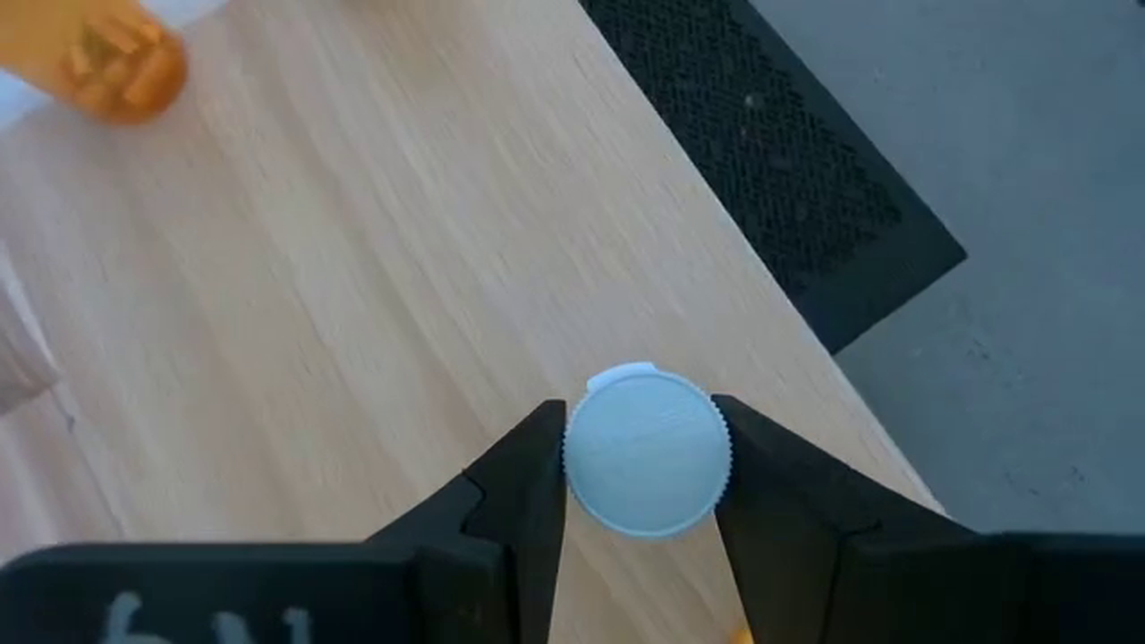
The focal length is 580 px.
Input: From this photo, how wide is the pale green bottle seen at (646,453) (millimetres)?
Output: 26 millimetres or so.
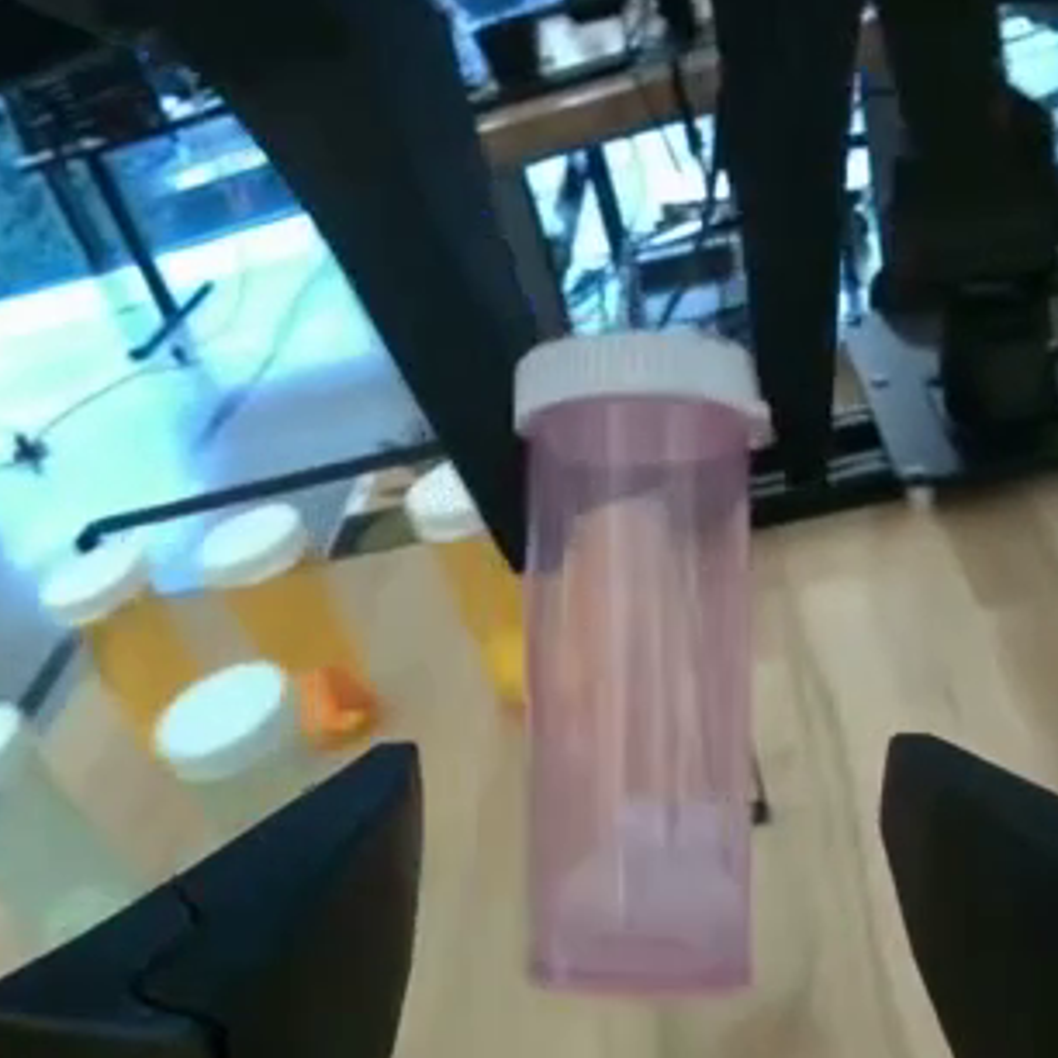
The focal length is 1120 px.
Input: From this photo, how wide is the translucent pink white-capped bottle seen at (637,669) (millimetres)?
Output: 21 millimetres or so.
